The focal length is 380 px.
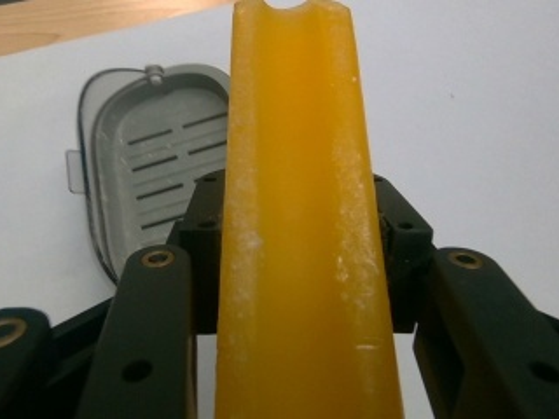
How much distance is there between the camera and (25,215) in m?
0.20

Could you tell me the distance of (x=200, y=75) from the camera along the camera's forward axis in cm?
20.0

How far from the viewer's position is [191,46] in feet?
0.85

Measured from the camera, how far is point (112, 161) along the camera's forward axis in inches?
7.76

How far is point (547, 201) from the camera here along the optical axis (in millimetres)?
265

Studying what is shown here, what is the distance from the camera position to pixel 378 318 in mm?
71

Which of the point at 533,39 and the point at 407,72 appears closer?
the point at 407,72

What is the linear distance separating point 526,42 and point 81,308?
1.250 feet

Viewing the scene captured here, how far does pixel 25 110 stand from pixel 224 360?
0.758 ft

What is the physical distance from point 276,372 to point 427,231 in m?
0.04

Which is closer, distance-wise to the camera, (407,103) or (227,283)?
(227,283)

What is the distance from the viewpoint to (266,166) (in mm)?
82

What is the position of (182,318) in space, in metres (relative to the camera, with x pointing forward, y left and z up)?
(0.061, 0.016, -0.018)

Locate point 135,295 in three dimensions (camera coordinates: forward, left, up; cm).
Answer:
(6.6, 2.5, -1.5)

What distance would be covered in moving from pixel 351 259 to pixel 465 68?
28.1cm

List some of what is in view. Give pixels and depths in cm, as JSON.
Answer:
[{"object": "grey soap dish", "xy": [149, 157], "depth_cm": 19.9}, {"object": "held yellow bar", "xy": [301, 217], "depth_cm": 7.8}]

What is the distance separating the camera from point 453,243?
245 mm

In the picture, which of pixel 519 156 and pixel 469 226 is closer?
pixel 469 226
